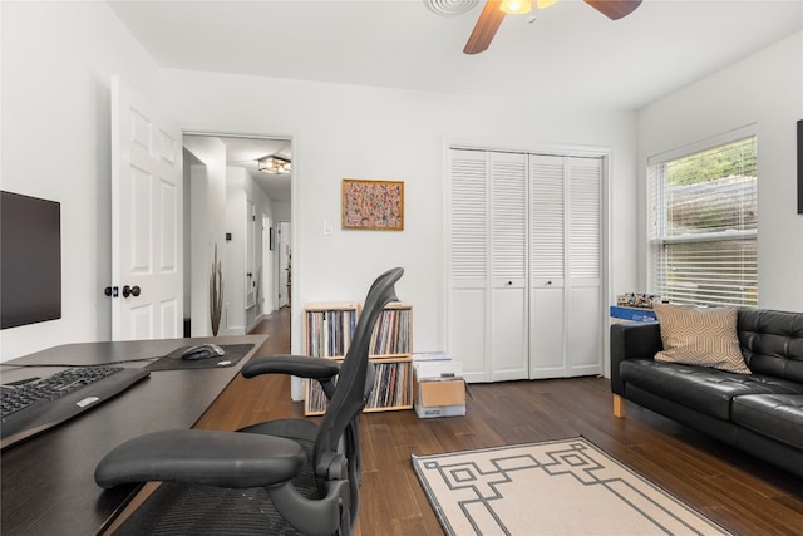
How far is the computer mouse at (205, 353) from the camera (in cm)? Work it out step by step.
Opposite edges: (180, 357), (224, 351)
Physical size ≈ 16.1 cm
Size in pixels = √((224 − 180)² + (357 − 351)²) = 44 px
Focal length ≈ 370 px
Distance = focal length × physical size / size in pixels = 370 × 16.1 / 44 = 135.4 cm
